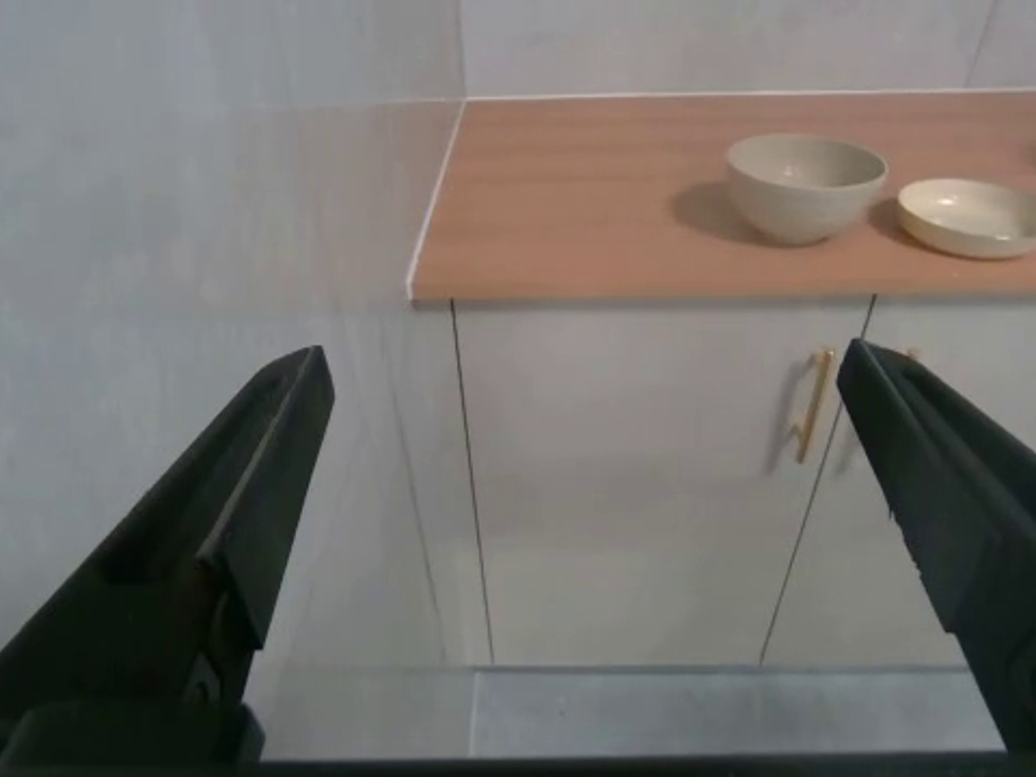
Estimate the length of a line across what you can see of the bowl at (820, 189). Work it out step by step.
Real size ≈ 12.5 cm
Opposite edges: (728, 189), (877, 189)
Size in pixels = 877 - 728 = 149 px
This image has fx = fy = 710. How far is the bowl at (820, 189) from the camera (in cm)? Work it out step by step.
Distance from the camera = focal length × real size / size in pixels = 710 × 12.5 / 149 = 59.6 cm
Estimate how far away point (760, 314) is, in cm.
64.7
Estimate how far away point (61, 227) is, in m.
0.189
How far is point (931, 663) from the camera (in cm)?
106.0
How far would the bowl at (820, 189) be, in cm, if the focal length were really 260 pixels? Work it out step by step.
Distance from the camera = focal length × real size / size in pixels = 260 × 12.5 / 149 = 21.8 cm
